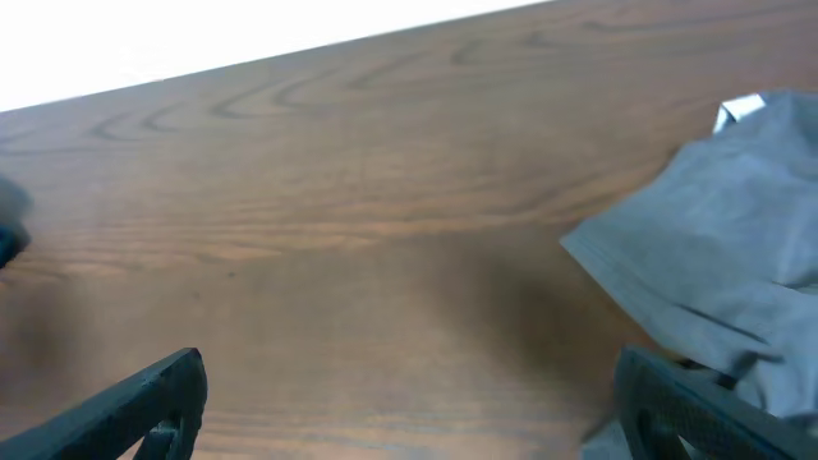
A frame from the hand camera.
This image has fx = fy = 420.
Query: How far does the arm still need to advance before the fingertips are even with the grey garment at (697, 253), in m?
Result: about 0.202 meters
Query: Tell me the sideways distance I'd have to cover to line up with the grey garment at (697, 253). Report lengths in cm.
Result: 21.7 centimeters right
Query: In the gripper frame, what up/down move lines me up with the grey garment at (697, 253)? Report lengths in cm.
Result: 7.4 centimeters down
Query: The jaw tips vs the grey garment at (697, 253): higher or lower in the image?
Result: lower
